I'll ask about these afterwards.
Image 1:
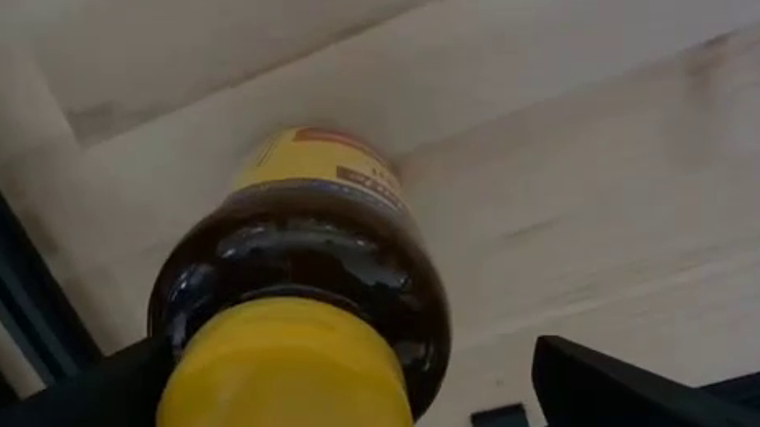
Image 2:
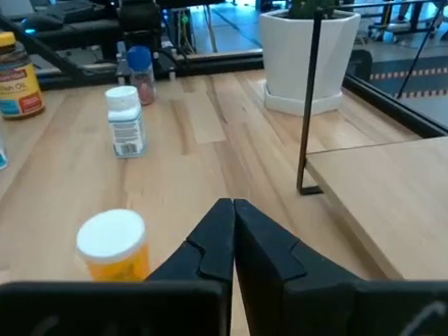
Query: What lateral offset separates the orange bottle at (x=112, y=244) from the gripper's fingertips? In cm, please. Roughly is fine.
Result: Left 7 cm
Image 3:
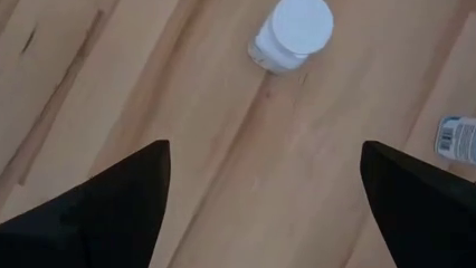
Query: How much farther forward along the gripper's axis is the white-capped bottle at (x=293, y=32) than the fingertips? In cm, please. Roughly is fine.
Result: 13 cm
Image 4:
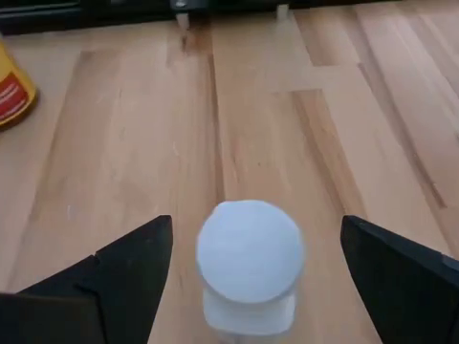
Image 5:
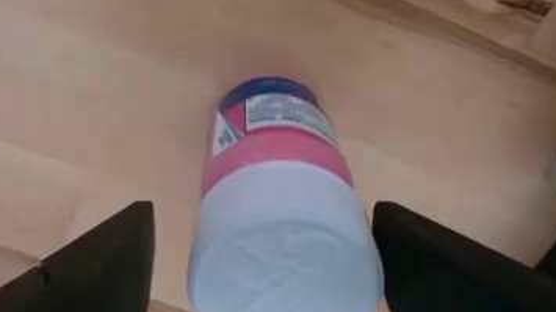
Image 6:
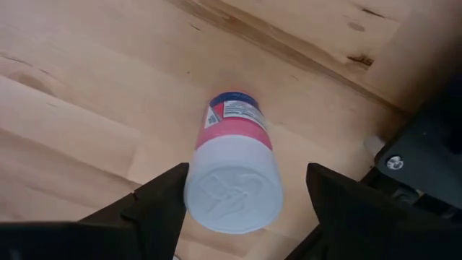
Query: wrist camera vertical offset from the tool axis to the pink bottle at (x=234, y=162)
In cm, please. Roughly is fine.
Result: Up 2 cm
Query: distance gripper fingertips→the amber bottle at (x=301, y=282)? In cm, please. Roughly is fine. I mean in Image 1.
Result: 2 cm
